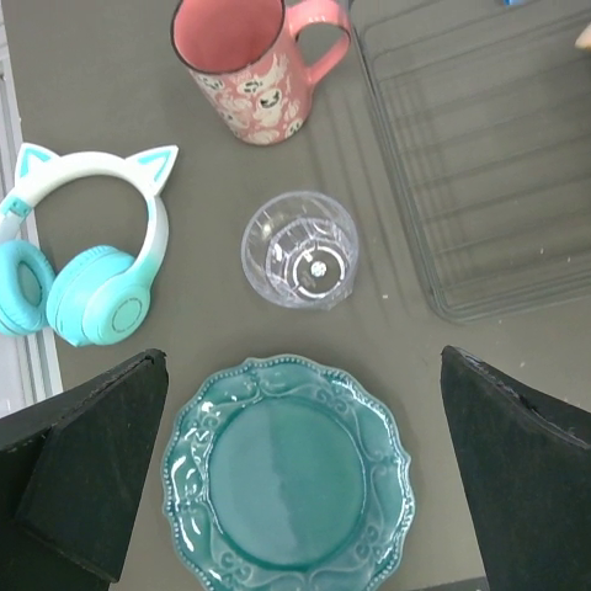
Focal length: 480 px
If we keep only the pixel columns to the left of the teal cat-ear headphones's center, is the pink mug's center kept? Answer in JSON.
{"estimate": "no"}
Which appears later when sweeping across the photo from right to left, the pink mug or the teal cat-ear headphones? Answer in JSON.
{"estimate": "the teal cat-ear headphones"}
